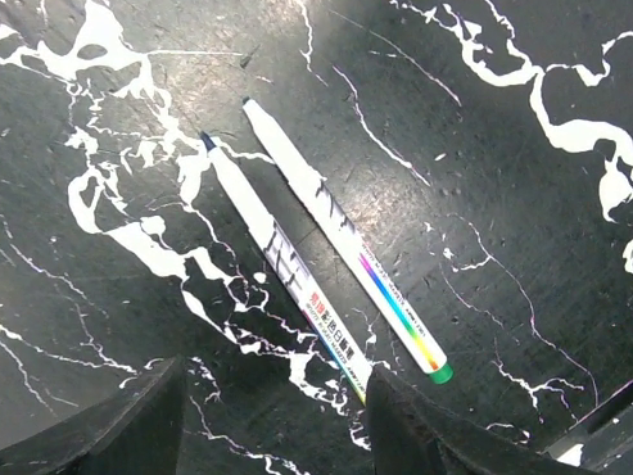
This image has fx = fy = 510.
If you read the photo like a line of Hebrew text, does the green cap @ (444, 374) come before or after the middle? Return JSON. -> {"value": "before"}
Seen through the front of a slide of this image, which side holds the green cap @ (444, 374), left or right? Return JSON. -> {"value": "right"}
